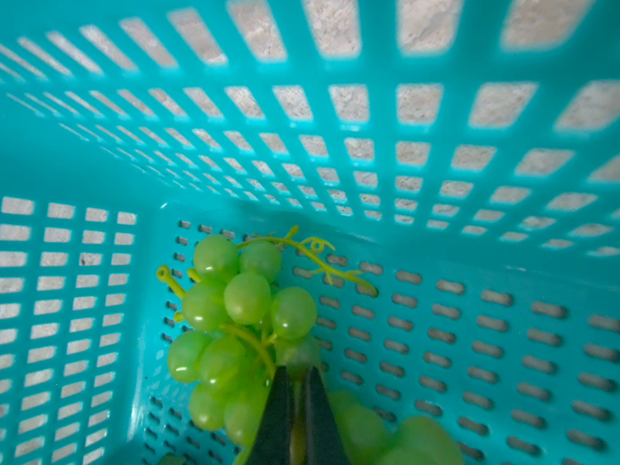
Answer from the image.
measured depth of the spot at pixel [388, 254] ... 119 millimetres
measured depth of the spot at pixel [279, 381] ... 79 millimetres
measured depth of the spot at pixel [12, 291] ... 119 millimetres
